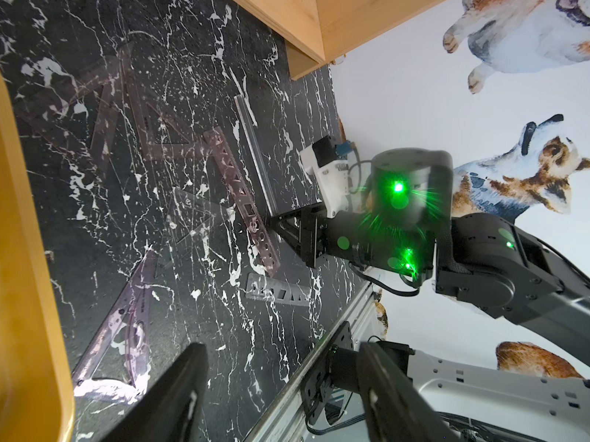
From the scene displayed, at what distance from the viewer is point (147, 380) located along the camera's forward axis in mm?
217

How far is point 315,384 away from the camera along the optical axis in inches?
16.69

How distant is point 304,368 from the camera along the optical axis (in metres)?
0.419

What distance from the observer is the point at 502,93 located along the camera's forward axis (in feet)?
1.702

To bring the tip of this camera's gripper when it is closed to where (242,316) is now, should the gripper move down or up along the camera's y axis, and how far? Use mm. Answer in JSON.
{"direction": "down", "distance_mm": 65}

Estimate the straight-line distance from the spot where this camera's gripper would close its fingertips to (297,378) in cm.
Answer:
35.7

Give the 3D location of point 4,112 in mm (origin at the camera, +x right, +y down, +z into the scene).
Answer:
(-143, -50, 114)

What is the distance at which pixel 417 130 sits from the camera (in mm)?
603

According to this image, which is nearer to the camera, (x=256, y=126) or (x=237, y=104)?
(x=237, y=104)

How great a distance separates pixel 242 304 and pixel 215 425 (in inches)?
4.76

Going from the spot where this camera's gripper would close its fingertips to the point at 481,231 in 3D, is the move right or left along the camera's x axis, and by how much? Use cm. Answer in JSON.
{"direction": "right", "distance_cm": 19.5}

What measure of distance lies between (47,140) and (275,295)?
0.298 meters

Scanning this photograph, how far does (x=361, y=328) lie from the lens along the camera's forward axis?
63.1 centimetres

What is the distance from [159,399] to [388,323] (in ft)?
2.509

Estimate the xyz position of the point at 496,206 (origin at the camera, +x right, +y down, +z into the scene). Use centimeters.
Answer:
(43.7, -2.9, 55.6)

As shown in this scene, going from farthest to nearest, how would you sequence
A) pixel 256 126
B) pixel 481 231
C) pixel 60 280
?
pixel 256 126 → pixel 481 231 → pixel 60 280

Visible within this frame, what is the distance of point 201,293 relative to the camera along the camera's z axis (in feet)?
0.883

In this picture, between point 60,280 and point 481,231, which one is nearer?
point 60,280

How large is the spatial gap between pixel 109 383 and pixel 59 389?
8.5 cm

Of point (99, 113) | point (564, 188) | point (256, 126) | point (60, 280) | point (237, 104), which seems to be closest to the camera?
point (60, 280)

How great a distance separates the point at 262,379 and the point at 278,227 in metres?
0.198

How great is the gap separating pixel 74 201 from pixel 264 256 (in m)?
0.224

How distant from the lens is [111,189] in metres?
0.205

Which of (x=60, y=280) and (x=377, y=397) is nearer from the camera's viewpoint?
(x=377, y=397)

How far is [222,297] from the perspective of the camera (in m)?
0.292

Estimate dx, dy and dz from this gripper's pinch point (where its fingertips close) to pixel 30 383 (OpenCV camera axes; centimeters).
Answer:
(-15.8, 4.5, 5.0)

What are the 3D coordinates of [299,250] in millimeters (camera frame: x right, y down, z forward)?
(6, 37, 340)
